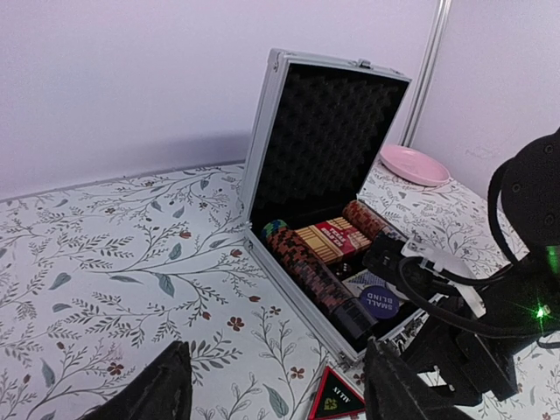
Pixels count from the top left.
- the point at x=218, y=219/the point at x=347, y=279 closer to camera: The point at x=347, y=279
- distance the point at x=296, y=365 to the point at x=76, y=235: 31.7 cm
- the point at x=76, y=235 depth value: 33.6 cm
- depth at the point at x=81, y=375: 19.6 cm
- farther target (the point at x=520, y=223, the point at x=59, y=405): The point at x=59, y=405
